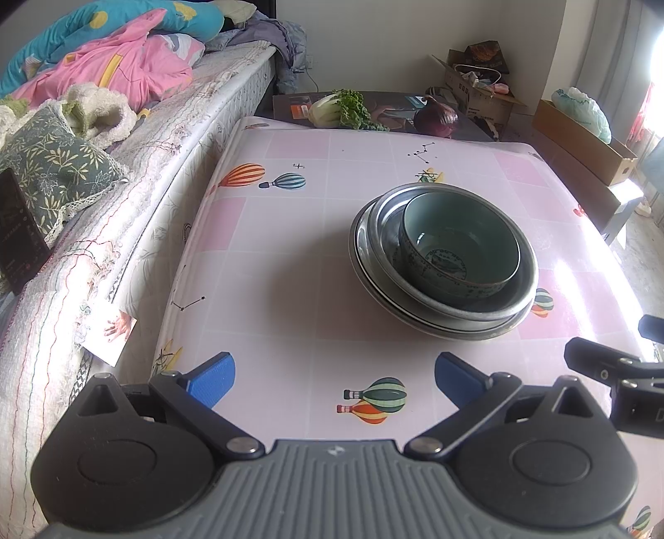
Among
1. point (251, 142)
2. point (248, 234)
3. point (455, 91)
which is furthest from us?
point (455, 91)

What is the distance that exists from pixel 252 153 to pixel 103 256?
29.9 cm

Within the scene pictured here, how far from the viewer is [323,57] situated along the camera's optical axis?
147.5cm

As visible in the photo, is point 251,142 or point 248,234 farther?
point 251,142

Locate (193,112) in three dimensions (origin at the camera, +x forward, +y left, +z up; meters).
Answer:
(0.507, 0.283, 0.342)

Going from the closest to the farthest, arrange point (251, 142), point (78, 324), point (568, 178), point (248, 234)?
point (78, 324), point (248, 234), point (251, 142), point (568, 178)

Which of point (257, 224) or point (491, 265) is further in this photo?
point (257, 224)

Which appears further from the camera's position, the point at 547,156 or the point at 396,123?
the point at 547,156

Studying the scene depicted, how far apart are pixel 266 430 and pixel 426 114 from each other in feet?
2.173

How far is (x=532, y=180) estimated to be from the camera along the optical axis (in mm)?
463

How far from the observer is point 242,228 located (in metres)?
0.352

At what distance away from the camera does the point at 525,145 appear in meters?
0.595

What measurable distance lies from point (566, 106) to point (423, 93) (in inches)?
41.71

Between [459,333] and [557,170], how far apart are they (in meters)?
1.034

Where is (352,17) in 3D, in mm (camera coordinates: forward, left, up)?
(1268, -106, 1507)

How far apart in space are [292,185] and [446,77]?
5.751ft

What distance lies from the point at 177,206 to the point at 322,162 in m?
0.265

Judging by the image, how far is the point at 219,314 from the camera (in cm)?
28.1

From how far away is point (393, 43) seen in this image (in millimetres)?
1397

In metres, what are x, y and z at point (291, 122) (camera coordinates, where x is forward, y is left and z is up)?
(0.665, 0.103, 0.382)

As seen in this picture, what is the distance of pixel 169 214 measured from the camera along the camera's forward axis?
45.2 centimetres

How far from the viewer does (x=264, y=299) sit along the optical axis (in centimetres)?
29.4

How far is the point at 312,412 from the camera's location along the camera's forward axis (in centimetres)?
23.0
